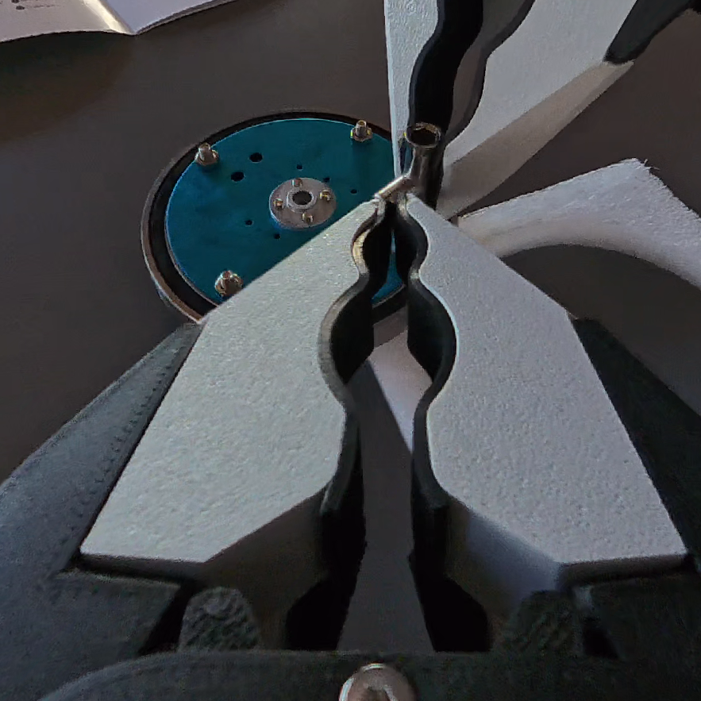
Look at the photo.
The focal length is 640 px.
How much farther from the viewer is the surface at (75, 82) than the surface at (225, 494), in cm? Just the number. 17.9
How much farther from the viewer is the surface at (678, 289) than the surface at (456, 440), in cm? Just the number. 12.9
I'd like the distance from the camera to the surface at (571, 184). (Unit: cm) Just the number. 21.1
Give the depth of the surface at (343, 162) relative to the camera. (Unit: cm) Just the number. 20.0
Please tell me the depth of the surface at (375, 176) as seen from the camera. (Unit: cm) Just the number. 19.6
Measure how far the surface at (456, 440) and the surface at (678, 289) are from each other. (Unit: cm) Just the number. 16.6
